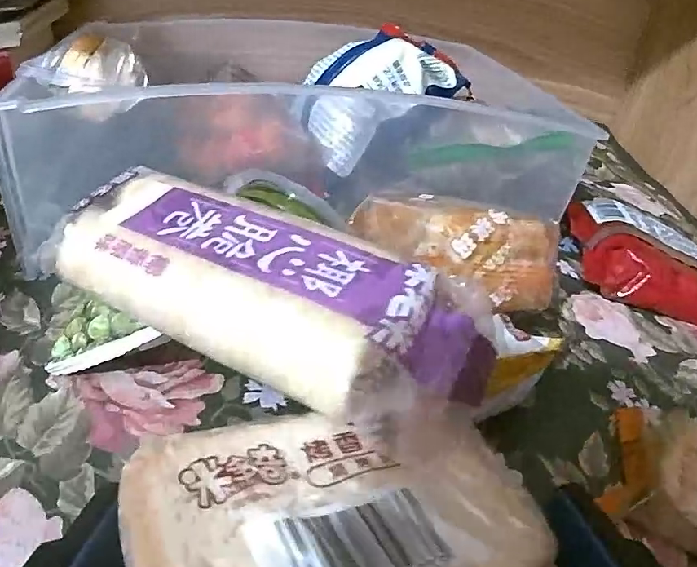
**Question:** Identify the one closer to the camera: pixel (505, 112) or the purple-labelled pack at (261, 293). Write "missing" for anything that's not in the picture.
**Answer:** The purple-labelled pack at (261, 293) is closer.

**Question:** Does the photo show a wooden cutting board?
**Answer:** Nope

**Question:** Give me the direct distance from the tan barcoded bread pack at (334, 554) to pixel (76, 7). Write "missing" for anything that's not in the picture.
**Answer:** My estimate is 0.402 m.

